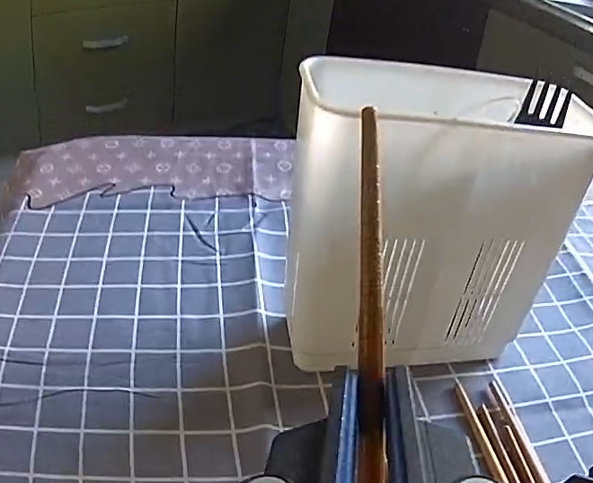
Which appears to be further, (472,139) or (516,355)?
(516,355)

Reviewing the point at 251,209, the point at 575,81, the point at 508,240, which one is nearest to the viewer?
the point at 508,240

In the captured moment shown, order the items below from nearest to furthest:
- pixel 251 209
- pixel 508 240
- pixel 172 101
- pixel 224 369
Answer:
pixel 508 240 → pixel 224 369 → pixel 251 209 → pixel 172 101

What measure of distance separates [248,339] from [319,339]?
53 mm

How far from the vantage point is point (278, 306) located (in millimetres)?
341

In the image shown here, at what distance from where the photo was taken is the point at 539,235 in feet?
0.828

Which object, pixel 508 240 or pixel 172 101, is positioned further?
pixel 172 101

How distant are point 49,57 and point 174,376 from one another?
154.8 cm

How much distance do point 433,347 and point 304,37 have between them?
163.5cm

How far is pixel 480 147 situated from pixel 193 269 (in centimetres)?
21.3

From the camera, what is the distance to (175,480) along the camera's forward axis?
24.1cm

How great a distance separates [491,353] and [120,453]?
0.217 m

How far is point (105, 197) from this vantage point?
16.45 inches

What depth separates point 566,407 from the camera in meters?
0.290

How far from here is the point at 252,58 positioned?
1.872 m

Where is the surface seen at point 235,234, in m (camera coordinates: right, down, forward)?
(-0.044, -0.005, 0.395)

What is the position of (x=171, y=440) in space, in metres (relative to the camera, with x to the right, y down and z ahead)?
(-0.064, 0.098, 0.259)

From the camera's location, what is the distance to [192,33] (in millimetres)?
1706

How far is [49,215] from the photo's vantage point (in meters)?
0.395

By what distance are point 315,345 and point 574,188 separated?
6.01 inches

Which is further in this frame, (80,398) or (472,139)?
(80,398)

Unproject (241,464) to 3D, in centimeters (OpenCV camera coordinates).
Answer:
(-2.9, 10.7, 25.2)

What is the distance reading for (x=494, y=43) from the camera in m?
1.061
